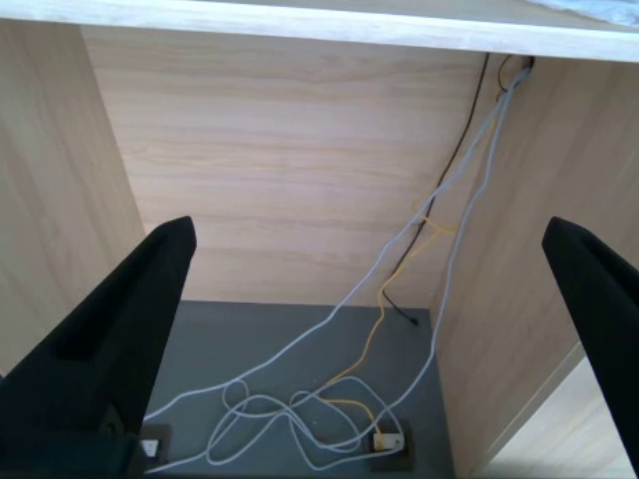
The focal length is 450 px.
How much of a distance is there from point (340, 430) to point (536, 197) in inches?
25.49

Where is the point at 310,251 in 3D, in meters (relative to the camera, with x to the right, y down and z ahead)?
(-0.017, 0.030, 1.081)

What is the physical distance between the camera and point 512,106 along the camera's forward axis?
764mm

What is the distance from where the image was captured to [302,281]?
45.53 inches

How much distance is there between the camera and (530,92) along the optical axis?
2.322 feet

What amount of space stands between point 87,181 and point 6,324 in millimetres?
274

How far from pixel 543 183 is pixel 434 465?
0.655 metres

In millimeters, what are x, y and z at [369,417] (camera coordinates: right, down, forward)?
(115, 401, 1027)

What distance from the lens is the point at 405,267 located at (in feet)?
3.621

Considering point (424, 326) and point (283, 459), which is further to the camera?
point (424, 326)

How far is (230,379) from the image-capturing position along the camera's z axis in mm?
1083

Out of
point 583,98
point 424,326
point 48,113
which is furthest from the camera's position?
point 424,326

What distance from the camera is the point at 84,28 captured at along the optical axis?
0.755m

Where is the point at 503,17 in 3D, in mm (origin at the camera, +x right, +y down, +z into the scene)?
(109, -131, 271)

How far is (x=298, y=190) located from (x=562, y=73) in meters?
0.516

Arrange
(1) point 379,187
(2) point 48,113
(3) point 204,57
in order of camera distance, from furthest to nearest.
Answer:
1. (1) point 379,187
2. (3) point 204,57
3. (2) point 48,113

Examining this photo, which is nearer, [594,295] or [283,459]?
[594,295]

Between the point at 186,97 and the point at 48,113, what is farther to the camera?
the point at 186,97

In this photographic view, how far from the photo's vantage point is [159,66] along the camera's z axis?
0.785 meters

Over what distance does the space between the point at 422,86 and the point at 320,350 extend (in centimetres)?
65.5

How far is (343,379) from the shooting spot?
108.3 centimetres

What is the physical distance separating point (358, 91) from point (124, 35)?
384 mm

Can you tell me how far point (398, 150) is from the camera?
87.7 cm
